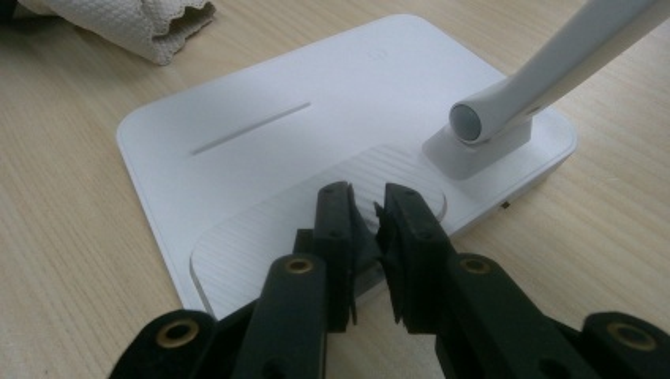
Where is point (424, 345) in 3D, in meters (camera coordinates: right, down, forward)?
(0.031, 0.054, 0.118)

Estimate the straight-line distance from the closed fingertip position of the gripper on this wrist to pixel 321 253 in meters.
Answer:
0.043

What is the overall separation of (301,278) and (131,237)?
0.103 metres

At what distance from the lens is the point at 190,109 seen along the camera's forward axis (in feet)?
0.497

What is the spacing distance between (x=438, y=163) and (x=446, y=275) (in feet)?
0.253

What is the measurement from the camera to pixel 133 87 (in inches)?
7.02

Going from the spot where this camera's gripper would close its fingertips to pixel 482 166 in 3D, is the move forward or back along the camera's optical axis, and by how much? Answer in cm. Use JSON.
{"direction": "forward", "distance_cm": 2.2}

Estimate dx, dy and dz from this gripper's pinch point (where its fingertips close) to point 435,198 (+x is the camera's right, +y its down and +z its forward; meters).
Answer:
(0.027, -0.003, 0.011)

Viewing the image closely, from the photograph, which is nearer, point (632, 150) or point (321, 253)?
point (321, 253)

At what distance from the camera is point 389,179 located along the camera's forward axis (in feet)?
0.424

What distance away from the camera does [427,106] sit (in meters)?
0.157

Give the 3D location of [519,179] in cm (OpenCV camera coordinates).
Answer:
(7.3, -0.4, 13.5)

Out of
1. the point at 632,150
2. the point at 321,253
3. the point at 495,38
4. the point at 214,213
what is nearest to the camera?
the point at 321,253

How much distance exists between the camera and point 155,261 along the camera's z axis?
0.427 feet

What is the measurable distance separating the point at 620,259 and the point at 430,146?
0.295 ft

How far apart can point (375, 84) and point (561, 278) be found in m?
0.114

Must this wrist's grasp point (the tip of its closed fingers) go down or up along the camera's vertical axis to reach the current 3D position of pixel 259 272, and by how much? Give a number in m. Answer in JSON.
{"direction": "down", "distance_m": 0.019}

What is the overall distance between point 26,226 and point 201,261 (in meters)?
0.085

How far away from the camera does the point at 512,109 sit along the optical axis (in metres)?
0.102

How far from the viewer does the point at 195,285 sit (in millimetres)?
110

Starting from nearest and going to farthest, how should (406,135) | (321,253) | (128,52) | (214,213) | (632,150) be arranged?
(321,253)
(214,213)
(406,135)
(632,150)
(128,52)

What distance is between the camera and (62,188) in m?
0.145

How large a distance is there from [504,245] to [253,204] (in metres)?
0.101

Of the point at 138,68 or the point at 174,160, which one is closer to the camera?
the point at 174,160

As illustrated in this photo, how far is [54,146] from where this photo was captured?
0.513ft

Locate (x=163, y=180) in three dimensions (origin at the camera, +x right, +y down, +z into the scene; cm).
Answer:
(-6.5, -0.3, 13.1)
